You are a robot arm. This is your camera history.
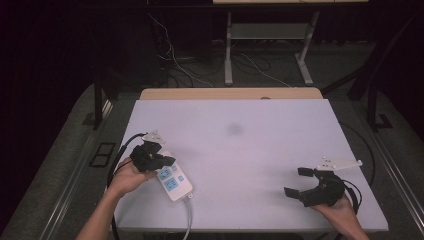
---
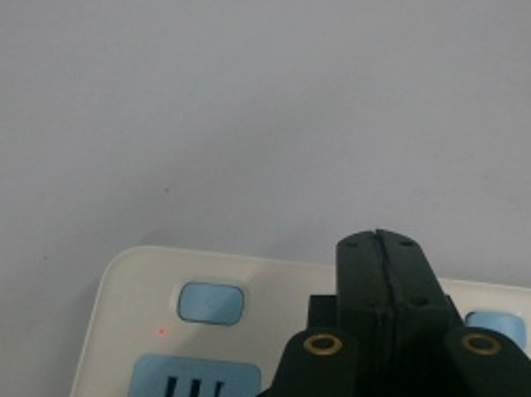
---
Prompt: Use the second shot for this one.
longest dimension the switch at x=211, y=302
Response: 1.9 centimetres

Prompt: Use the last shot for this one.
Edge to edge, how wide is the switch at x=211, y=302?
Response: 1.2 centimetres

